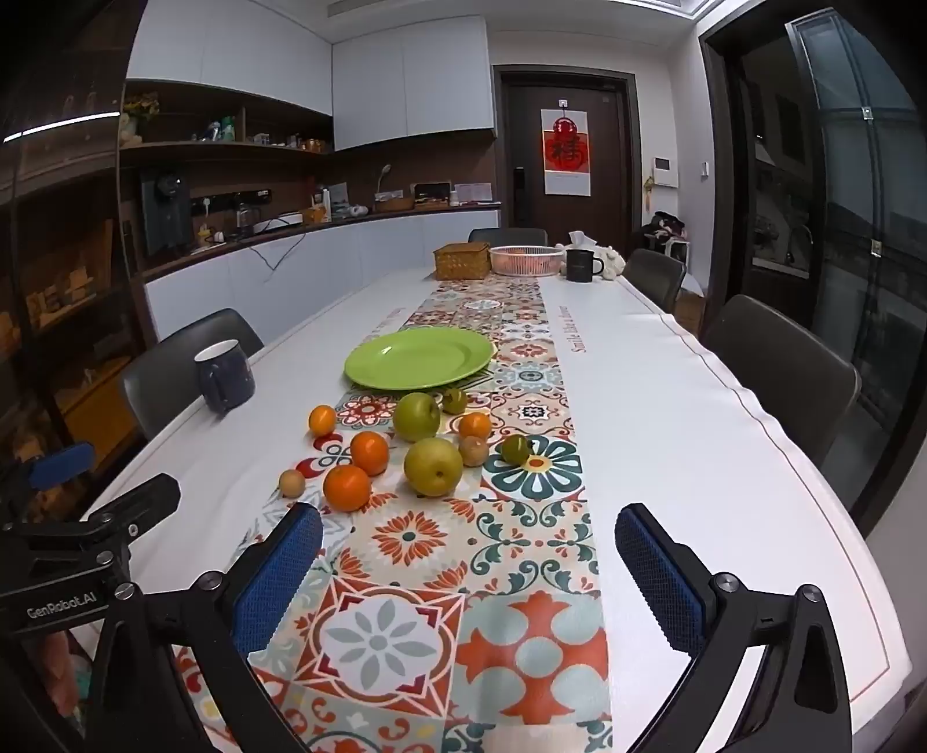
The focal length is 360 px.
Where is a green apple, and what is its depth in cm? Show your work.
Location: (433, 466)
Edges: (404, 467), (463, 467)
Span in the image = 463 − 404 = 59 px
Actual span ≈ 4.8 cm
Depth = focal length × actual span ÷ span in the image = 360 × 4.8 ÷ 59 = 29.3 cm
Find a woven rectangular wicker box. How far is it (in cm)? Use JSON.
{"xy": [455, 260], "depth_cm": 105.5}
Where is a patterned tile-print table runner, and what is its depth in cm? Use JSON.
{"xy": [435, 626], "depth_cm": 19.3}
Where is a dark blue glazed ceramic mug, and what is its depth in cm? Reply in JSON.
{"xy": [226, 380], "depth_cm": 43.1}
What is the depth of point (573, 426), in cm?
37.7
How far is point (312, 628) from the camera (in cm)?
18.7
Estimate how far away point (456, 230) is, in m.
1.995
